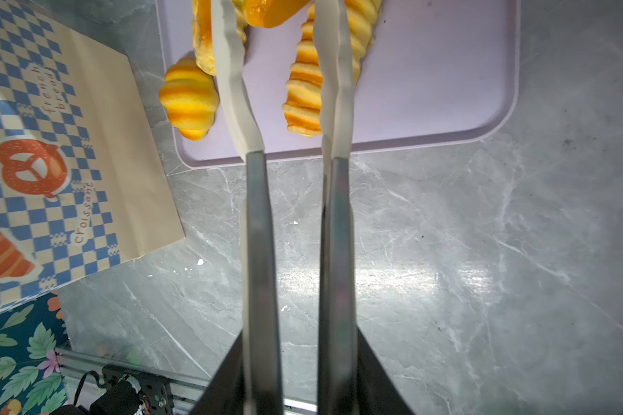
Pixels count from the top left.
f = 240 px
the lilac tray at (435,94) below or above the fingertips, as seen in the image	above
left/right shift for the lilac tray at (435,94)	0.129 m right
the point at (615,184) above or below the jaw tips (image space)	above
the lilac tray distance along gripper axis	0.173 m
